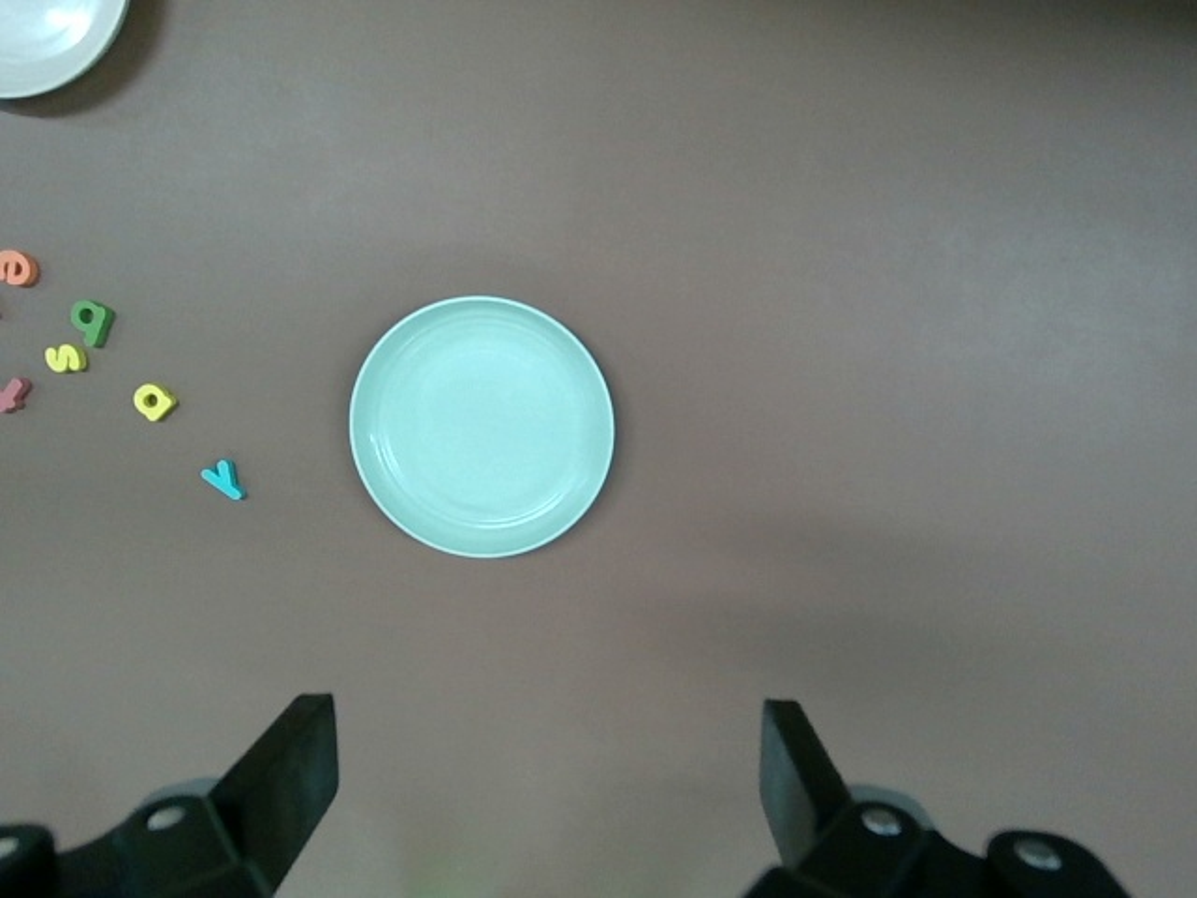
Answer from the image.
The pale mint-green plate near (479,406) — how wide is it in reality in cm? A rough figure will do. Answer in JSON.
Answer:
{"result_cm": 20}
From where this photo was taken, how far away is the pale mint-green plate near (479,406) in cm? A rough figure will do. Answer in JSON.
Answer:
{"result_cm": 56}
